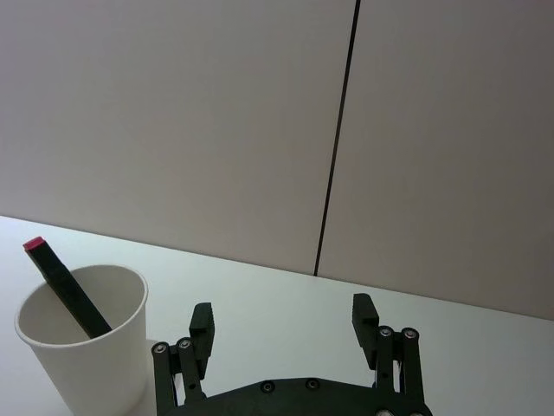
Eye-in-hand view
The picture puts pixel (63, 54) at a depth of 40.2 cm.
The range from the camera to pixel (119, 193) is 48.6 cm.
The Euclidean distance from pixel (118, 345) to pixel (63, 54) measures 35.2 cm.
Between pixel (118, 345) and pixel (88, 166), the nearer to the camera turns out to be pixel (118, 345).
